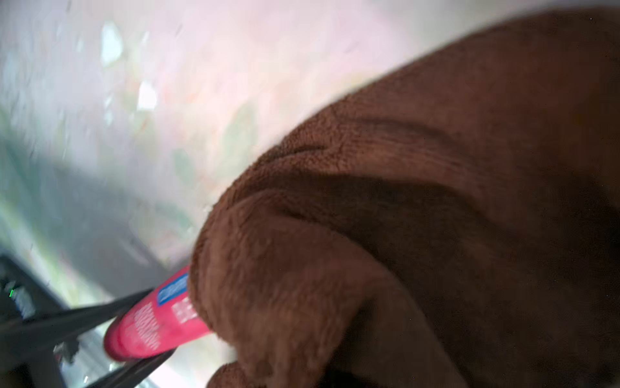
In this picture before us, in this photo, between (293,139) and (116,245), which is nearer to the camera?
(293,139)

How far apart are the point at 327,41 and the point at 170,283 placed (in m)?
0.12

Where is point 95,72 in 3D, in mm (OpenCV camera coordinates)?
(-133, -73, 134)

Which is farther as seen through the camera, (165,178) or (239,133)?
(165,178)

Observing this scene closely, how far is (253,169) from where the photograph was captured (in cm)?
9.2

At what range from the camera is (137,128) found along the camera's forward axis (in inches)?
5.06

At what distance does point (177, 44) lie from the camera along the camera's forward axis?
104mm

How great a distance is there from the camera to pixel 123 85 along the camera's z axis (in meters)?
0.13

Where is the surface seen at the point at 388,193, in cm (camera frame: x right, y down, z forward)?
(2.9, -0.2, 8.1)

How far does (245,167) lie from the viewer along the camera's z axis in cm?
10.1

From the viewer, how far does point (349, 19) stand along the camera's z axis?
0.07 m

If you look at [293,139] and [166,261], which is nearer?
[293,139]

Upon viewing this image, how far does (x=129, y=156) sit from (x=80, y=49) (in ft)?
0.22

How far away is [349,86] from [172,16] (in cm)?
9.3

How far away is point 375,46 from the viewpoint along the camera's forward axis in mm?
70

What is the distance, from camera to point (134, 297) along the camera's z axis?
0.13m

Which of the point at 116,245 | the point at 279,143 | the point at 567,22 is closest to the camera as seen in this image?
the point at 567,22

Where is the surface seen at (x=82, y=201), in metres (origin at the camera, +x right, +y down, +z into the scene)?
(-0.187, 0.002, 0.178)

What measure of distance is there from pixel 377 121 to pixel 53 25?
0.22 meters

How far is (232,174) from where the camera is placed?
106 mm

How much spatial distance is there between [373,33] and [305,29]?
25 millimetres

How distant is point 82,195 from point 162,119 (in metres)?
0.13

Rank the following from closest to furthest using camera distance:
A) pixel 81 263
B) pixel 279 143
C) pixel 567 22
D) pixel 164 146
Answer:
pixel 567 22 → pixel 279 143 → pixel 164 146 → pixel 81 263
